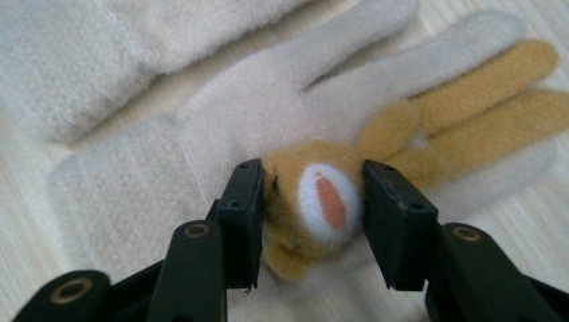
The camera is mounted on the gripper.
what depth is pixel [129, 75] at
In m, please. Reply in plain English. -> Pixel [129, 75] has a depth from the camera of 0.110 meters.
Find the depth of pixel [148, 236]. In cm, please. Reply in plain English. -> The estimated depth of pixel [148, 236] from the camera is 11.5 centimeters.
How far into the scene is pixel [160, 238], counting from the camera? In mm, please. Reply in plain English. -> Relative to the camera, pixel [160, 238] sits at a depth of 115 millimeters.
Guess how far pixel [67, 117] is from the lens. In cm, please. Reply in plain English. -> Seen from the camera, pixel [67, 117] lies at a depth of 10.8 centimeters.
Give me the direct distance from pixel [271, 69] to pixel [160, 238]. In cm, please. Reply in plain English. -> Taking depth into account, pixel [271, 69] and pixel [160, 238] are 8.1 centimeters apart.
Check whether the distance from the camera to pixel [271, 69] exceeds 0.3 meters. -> No
